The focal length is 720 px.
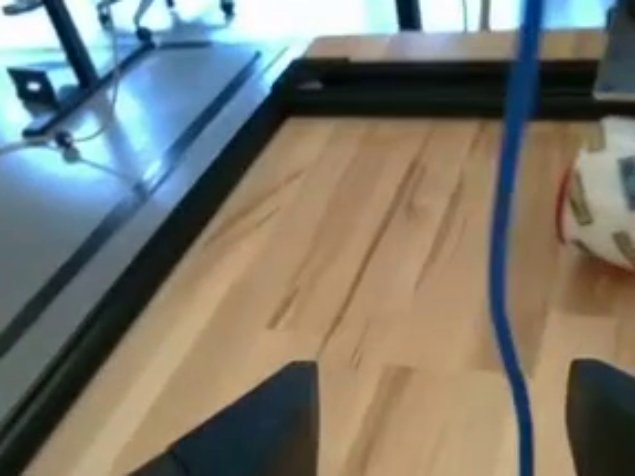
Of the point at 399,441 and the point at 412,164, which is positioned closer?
the point at 399,441

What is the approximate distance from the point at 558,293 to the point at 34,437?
0.328 meters

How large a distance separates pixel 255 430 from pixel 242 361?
0.377m

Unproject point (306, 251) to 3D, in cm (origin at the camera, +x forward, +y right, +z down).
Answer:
(52.4, -0.7, 1.0)

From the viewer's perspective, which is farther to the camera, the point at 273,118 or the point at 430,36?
the point at 430,36

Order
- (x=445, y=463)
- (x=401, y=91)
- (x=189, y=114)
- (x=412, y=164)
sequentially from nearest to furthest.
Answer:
(x=445, y=463)
(x=412, y=164)
(x=401, y=91)
(x=189, y=114)

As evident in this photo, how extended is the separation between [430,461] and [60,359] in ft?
0.804

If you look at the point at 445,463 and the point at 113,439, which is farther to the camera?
the point at 113,439

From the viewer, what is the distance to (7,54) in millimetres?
3570

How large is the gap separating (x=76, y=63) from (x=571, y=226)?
287.5 centimetres

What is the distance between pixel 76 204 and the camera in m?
2.348

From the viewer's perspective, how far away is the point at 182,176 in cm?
236.7

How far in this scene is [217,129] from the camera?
2566 millimetres

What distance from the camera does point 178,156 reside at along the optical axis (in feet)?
8.095

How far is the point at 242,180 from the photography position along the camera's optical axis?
24.46 inches

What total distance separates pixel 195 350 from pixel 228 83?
2.477m

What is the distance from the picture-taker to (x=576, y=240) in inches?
16.18

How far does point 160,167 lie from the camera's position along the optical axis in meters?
2.437

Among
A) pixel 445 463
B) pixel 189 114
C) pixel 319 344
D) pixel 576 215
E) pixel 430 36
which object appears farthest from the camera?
pixel 189 114

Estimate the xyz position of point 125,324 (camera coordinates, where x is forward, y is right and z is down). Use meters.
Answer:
(0.497, -0.131, 0.060)

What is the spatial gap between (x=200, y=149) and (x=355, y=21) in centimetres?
92.8

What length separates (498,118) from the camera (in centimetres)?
60.8

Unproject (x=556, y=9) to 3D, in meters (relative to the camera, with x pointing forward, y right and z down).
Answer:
(2.720, 0.915, -0.869)
